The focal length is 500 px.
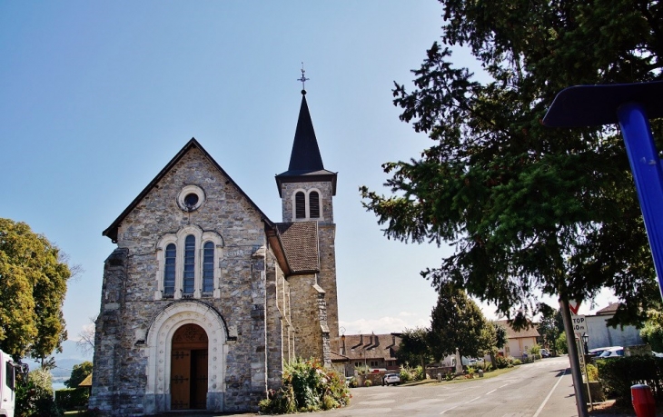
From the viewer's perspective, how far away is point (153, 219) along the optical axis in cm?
2108

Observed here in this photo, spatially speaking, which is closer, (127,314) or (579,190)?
(579,190)

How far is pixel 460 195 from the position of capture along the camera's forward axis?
7.85 metres

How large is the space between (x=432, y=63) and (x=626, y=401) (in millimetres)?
10601

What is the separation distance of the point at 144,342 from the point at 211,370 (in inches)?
111

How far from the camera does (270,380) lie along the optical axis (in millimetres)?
19109

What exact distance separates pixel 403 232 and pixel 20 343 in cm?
2382

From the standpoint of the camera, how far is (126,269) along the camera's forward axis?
20.4 meters

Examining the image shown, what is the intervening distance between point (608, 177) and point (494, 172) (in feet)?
5.69

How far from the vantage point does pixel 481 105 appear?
1034 centimetres

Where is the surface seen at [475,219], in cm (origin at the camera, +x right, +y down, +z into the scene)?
(231, 17, 806)

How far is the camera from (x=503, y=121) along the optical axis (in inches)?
390

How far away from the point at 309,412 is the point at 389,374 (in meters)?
26.7

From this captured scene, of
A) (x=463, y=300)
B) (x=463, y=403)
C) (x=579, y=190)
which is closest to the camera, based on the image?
(x=579, y=190)

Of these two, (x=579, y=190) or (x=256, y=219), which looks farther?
(x=256, y=219)

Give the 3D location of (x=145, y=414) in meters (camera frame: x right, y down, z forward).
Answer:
(-6.90, 7.66, 18.67)

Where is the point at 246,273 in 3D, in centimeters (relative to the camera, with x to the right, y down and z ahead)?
(-344, 262, 2038)

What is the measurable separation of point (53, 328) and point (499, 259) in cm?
2852

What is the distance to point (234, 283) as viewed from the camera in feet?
66.4

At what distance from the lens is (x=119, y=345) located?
1948 cm

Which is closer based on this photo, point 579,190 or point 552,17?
point 579,190

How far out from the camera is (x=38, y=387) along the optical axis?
20219 millimetres

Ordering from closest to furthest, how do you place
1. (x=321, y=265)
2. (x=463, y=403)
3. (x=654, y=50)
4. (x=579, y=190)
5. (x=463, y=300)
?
(x=579, y=190) → (x=654, y=50) → (x=463, y=403) → (x=321, y=265) → (x=463, y=300)
